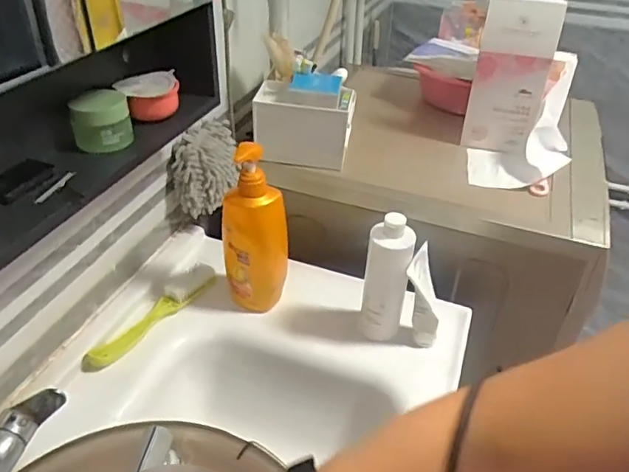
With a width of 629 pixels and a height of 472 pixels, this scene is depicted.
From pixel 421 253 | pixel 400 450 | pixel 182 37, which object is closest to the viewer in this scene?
pixel 400 450

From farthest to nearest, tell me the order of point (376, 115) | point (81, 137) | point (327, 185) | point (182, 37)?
point (376, 115), point (327, 185), point (182, 37), point (81, 137)

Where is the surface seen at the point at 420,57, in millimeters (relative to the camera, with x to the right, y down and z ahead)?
(214, -361, 1075)

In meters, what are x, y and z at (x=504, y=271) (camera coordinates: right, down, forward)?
(0.310, 0.057, 0.866)

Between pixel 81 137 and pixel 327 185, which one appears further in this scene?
pixel 327 185

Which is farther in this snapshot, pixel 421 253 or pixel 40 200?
pixel 421 253

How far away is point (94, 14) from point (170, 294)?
1.754 m

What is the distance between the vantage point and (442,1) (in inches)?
68.62

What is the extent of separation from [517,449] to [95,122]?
0.507m

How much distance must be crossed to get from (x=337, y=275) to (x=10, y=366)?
1.607 feet

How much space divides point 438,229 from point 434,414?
0.541 m

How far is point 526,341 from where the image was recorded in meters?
0.931

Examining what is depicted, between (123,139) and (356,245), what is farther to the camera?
(356,245)

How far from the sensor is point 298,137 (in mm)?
892

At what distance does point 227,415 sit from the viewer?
0.731 metres

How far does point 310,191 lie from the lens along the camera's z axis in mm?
903

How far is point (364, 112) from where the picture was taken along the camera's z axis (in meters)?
1.094

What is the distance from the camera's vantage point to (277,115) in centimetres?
86.9

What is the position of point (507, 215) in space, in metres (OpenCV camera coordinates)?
(0.302, -0.032, 0.830)

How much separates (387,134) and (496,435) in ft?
2.744

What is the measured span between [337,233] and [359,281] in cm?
10.1

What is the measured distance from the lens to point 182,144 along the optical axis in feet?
2.721

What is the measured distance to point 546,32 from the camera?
877 millimetres
